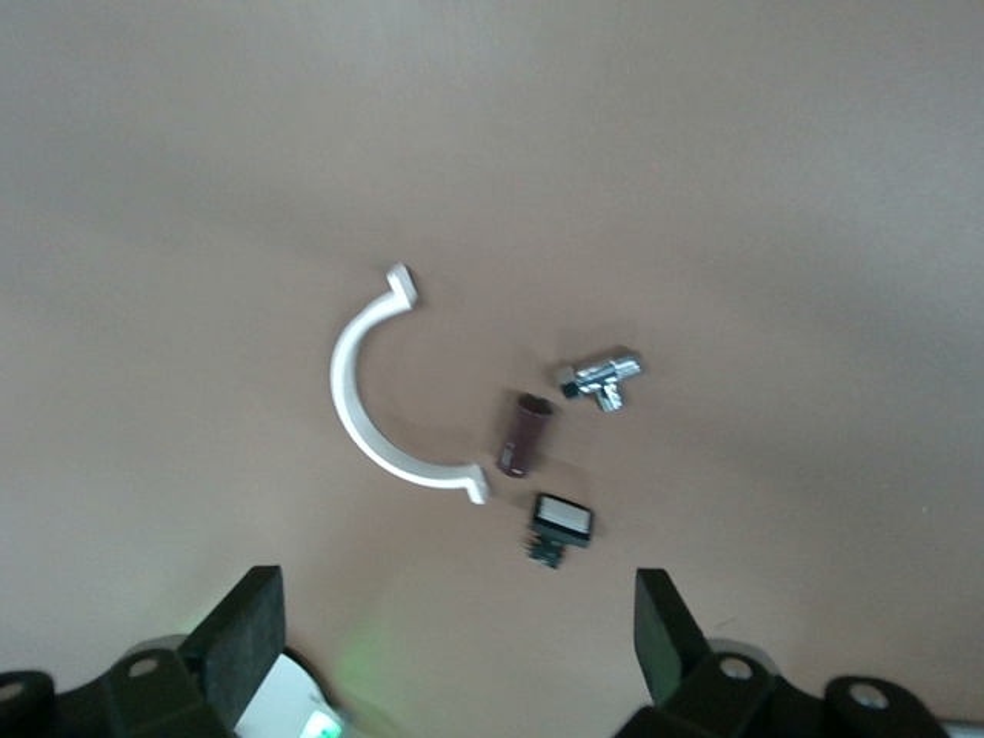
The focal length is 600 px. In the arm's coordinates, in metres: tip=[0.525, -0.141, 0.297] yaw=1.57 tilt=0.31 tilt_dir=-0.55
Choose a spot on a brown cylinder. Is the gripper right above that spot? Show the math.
Brown cylinder: pixel (534, 411)
Spot straight below the gripper: (549, 319)
Gap right in the image: about -0.010 m
Gap up in the image: about -0.067 m
Image right, in the arm's axes = (cos(yaw), sin(yaw)) = (cos(1.57), sin(1.57)) = (0.001, 1.000)
Image up, in the arm's axes = (-sin(yaw), cos(yaw)) = (-1.000, 0.001)
Move = gap right * image right + gap up * image up = -0.010 * (0.001, 1.000) + (-0.067) * (-1.000, 0.001) = (0.067, -0.010) m
Target = tip + move = (0.525, -0.141) + (0.067, -0.010) = (0.592, -0.151) m
Length of the move = sqrt(0.067^2 + (-0.010)^2) = 0.068 m
Lined up (within 0.02 m)? 0.068 >= 0.02, so no
